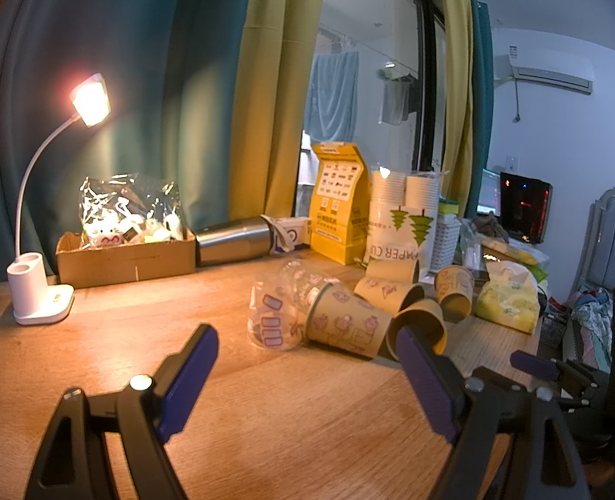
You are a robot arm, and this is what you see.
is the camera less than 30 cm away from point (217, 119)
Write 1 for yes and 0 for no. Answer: 0
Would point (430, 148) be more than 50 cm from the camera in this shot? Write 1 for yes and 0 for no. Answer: 1
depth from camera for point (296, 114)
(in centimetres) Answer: 54.1 cm.
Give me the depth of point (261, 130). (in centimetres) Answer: Approximately 50.5 cm.
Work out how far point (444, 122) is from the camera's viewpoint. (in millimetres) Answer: The depth is 1138 mm.
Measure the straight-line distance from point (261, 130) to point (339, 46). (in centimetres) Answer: The distance is about 163.0 cm.
